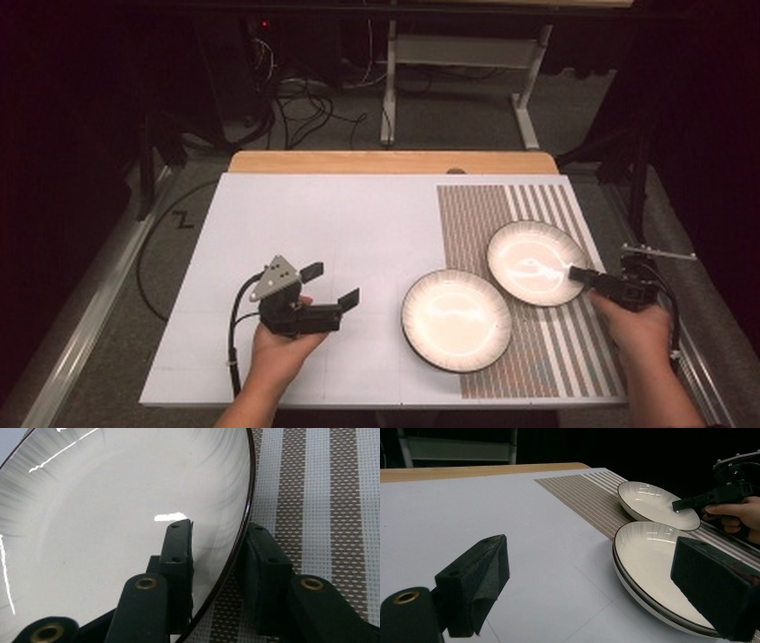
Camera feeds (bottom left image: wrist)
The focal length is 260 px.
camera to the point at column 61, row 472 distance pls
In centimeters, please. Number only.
18.2

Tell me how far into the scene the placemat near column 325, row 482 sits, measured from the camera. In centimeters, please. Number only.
12.0

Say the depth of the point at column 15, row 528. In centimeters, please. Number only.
18.0

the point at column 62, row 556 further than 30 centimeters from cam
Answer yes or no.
no

